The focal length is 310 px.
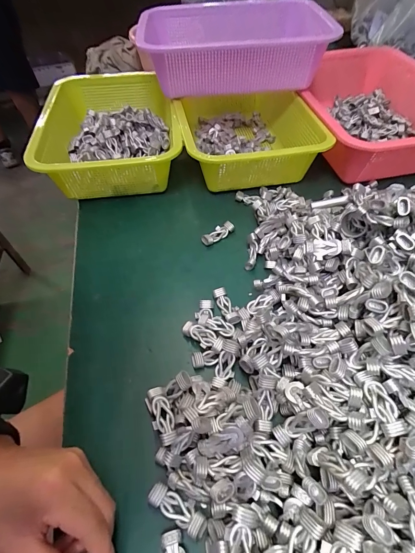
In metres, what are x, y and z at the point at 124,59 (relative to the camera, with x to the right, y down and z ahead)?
(-0.174, -0.457, 0.652)

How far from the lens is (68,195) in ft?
1.381

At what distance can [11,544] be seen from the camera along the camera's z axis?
0.599 feet

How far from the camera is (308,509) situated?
0.199 m

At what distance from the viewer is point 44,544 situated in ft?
0.623

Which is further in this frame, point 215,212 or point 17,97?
point 17,97

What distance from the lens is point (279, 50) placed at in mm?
394

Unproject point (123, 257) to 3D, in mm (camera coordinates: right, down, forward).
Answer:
(-102, -23, 374)

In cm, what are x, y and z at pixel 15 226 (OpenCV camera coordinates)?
(-98.5, -25.6, 158.3)

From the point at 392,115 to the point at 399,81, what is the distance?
5.62 inches

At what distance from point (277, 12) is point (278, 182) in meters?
0.272

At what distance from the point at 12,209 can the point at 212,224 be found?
5.066ft

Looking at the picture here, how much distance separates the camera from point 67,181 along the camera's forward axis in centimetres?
40.3

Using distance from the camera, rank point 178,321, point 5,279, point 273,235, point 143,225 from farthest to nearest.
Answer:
point 5,279
point 143,225
point 273,235
point 178,321

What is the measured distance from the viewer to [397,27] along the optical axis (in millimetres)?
592

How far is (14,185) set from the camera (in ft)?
5.037

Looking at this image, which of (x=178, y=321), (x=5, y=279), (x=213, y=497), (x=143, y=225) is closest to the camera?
(x=213, y=497)

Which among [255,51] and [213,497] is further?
[255,51]

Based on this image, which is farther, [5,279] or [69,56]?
[69,56]

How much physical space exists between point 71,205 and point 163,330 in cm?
151.2

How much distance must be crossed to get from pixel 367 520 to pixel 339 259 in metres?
0.206

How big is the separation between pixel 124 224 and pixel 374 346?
1.041 ft

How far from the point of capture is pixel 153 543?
0.710 ft
